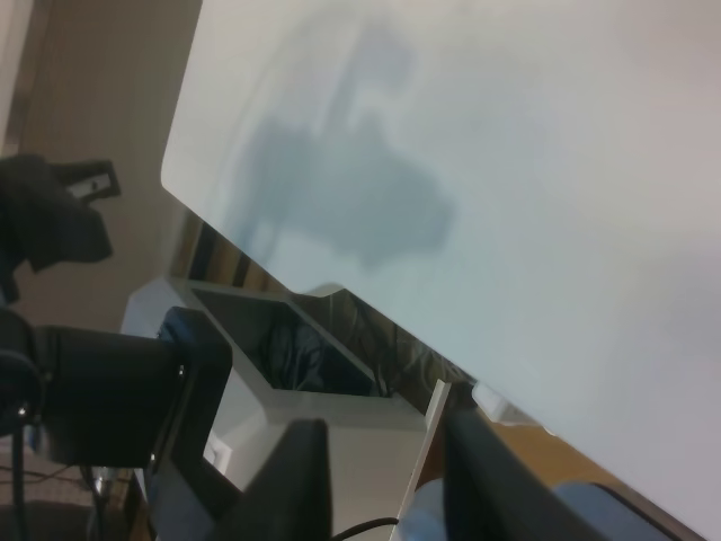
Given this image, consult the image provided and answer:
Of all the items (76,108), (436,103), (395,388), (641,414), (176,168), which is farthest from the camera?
(76,108)

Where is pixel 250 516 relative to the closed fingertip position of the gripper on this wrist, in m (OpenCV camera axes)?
(-0.018, -0.001, -0.035)

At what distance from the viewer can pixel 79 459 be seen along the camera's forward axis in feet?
1.59

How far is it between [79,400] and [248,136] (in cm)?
27.5

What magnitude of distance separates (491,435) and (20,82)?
7.682 ft

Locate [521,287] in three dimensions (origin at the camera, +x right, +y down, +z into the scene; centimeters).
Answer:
(7.8, 0.6, 32.7)

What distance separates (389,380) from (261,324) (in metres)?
0.68

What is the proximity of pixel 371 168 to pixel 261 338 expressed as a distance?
5.724 feet

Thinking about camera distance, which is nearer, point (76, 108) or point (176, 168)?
point (176, 168)

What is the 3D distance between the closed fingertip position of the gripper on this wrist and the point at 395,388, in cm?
144.1

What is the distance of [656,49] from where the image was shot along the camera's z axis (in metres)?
0.29

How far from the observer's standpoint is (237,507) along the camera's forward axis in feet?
0.29

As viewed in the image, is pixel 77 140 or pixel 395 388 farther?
pixel 77 140

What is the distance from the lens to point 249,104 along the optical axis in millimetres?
632

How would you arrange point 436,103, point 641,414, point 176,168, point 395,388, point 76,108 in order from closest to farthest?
point 641,414, point 436,103, point 176,168, point 395,388, point 76,108

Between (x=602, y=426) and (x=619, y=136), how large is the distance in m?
0.12

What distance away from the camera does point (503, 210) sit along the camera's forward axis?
347 mm

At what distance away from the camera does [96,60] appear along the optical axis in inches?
85.67

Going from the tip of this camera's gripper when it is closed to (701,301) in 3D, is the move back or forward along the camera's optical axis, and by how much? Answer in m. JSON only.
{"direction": "forward", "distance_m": 0.137}

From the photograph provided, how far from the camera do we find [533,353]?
1.028 ft

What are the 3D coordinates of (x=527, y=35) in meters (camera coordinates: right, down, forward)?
(0.088, -0.125, 0.357)

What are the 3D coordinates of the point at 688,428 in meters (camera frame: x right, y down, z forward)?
(0.121, 0.056, 0.251)

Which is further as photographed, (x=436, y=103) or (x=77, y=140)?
(x=77, y=140)

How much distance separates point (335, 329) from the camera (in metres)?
1.82

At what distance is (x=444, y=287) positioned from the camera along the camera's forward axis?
369 millimetres

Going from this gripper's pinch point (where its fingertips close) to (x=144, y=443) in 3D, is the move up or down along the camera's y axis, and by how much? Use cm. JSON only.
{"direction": "down", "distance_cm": 9.3}

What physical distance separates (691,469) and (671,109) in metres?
0.14
